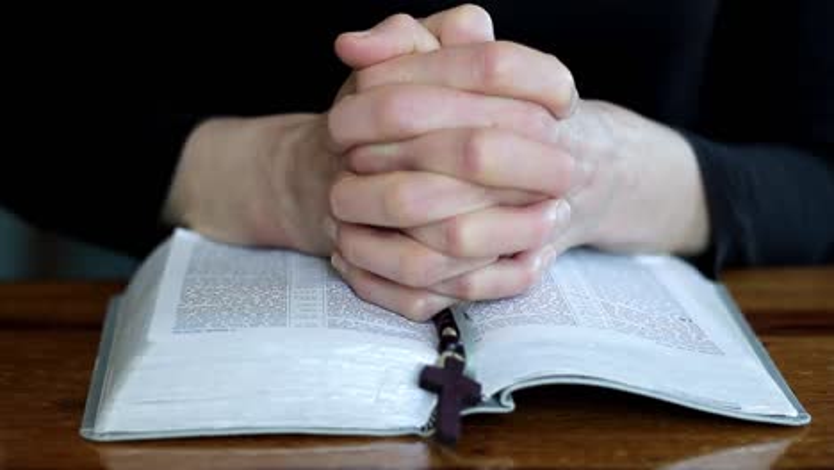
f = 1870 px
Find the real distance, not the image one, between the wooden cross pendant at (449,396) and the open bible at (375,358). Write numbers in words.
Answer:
four centimetres
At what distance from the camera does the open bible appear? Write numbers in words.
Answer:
seventy-three centimetres
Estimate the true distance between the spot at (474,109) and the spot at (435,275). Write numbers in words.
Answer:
seven centimetres
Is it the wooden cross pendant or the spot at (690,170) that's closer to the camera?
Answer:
the wooden cross pendant
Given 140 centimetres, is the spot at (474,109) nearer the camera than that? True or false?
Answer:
true
